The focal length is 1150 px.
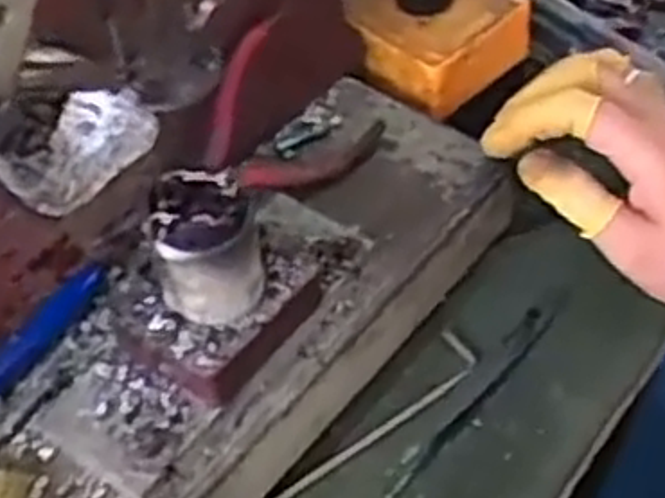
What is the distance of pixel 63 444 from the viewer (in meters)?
0.414

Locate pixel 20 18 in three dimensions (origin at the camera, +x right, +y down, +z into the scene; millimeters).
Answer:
(-71, -53, 270)

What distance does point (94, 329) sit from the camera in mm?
450

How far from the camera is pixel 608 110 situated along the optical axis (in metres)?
0.459

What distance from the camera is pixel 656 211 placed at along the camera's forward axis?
1.505 feet

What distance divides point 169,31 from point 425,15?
228 mm

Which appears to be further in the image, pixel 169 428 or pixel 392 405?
pixel 392 405

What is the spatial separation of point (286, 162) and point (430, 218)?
6.8cm

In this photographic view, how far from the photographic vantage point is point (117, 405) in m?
0.415

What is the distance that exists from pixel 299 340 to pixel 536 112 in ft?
0.437

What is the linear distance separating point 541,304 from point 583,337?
0.023 meters

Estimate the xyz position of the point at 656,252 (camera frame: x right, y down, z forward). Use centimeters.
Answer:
(13.3, 0.2, 46.3)

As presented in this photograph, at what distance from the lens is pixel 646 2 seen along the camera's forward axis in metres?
0.583

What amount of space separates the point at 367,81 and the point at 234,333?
0.185 m

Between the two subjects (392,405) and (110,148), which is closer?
(110,148)

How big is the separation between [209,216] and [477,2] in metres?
0.214

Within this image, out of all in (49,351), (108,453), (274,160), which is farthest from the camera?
(274,160)

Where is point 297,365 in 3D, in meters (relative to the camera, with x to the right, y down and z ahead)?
(-0.012, 0.042, 0.432)

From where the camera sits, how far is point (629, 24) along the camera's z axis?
56.9 cm

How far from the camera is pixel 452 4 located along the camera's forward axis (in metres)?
0.541

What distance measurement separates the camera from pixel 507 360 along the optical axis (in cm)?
48.4

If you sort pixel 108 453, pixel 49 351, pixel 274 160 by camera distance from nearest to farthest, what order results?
pixel 108 453 < pixel 49 351 < pixel 274 160

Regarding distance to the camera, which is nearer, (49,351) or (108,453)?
(108,453)
